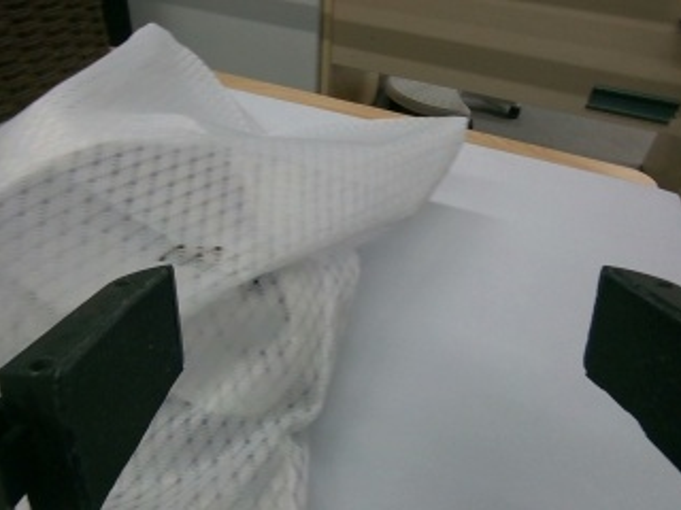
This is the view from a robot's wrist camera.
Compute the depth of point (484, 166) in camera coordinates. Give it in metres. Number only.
0.369
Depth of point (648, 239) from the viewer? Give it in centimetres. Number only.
30.7
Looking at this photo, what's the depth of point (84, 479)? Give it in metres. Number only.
0.064
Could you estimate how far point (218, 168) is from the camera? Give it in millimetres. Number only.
175
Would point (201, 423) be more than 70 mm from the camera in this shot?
yes
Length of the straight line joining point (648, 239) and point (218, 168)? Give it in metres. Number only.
0.285
